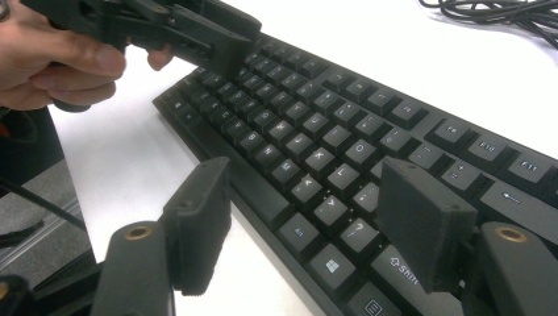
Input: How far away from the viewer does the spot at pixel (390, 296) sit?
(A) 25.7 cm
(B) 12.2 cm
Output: (B) 12.2 cm
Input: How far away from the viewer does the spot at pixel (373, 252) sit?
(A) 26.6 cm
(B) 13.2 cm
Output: (B) 13.2 cm
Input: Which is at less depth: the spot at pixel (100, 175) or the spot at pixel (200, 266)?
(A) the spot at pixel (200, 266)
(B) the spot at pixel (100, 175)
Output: (A) the spot at pixel (200, 266)
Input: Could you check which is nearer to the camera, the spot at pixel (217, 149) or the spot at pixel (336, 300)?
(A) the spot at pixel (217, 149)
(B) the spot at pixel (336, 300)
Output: (B) the spot at pixel (336, 300)
